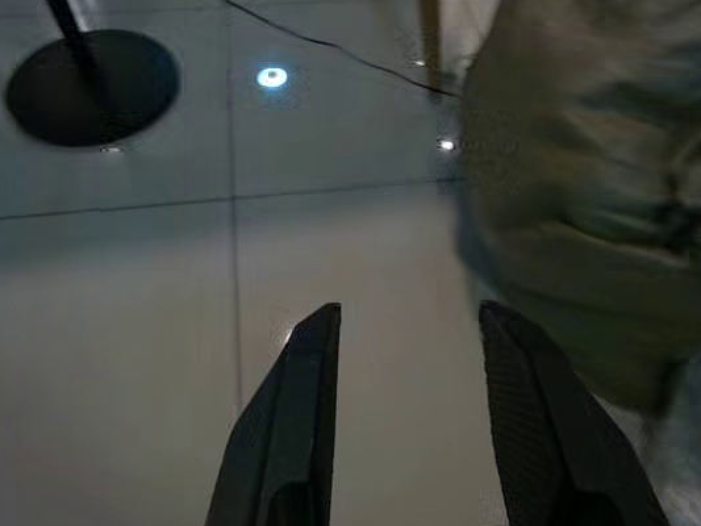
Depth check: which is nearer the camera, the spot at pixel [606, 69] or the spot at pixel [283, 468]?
the spot at pixel [283, 468]
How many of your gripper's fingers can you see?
You can see two gripper fingers.
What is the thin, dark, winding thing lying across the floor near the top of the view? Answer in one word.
Cable
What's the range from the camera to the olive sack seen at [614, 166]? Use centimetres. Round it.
53 cm
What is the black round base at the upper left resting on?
On the tiled floor
